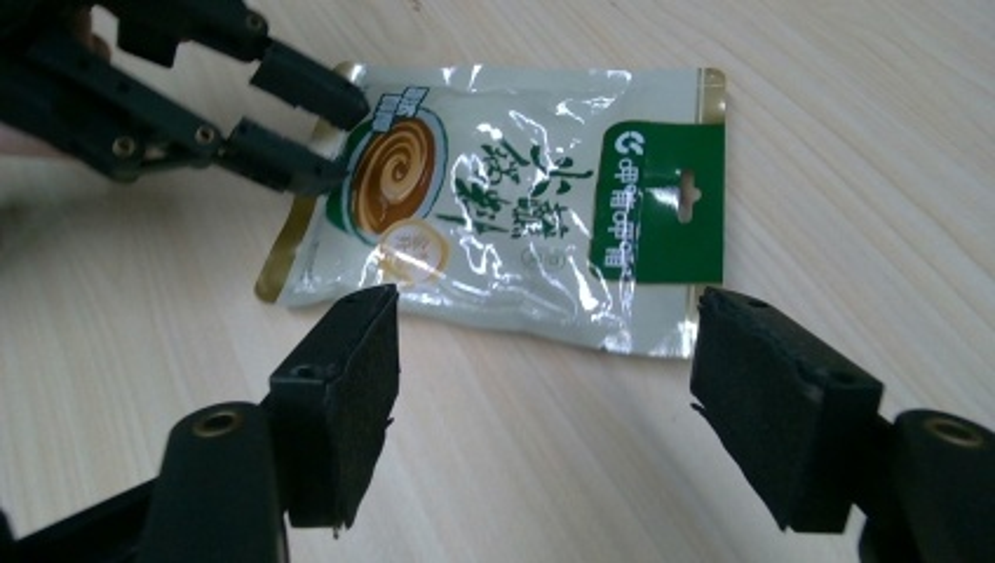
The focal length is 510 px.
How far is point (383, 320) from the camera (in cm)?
8.6
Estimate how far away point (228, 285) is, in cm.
22.9
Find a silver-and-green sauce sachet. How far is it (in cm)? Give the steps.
Location: (517, 186)
Endpoints: (291, 206), (722, 214)
Size in the image = √((722 − 291)² + (214 − 206)²) = 431 px
Real size ≈ 18.4 cm
Depth = focal length × real size ÷ size in the image = 510 × 18.4 ÷ 431 = 21.8 cm
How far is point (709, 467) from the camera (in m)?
0.176
